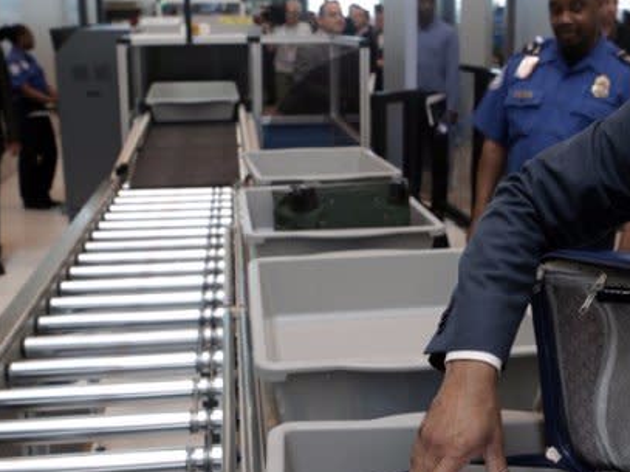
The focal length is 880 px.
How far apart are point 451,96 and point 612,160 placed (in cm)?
520

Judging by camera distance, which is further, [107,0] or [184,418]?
[107,0]

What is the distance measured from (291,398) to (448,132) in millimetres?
4618

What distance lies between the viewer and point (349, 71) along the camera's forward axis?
5.04 m

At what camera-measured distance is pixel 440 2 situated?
22.3 feet

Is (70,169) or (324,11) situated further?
(324,11)

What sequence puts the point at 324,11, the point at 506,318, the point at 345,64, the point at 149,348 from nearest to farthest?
the point at 506,318 → the point at 149,348 → the point at 345,64 → the point at 324,11

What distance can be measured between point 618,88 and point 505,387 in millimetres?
2118

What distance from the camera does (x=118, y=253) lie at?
95.5 inches

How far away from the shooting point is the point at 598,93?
3.16 meters

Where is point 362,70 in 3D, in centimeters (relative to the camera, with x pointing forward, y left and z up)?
(472, -26, 89)

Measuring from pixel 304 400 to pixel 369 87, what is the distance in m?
3.72

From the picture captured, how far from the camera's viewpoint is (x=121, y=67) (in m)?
4.98

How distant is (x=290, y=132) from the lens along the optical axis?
5432mm

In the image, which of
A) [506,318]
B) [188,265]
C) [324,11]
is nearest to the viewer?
[506,318]

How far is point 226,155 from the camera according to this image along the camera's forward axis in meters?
4.33

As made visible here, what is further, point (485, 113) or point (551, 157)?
point (485, 113)

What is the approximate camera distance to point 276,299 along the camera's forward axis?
1809mm

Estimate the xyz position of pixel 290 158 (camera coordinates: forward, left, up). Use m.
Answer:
(3.52, 0.10, 0.31)

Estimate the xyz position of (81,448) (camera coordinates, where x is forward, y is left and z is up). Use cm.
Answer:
(319, 83, -75)

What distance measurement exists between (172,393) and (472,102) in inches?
211

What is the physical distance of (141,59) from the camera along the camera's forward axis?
5.50m

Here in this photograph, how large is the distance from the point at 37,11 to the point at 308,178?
1036 cm
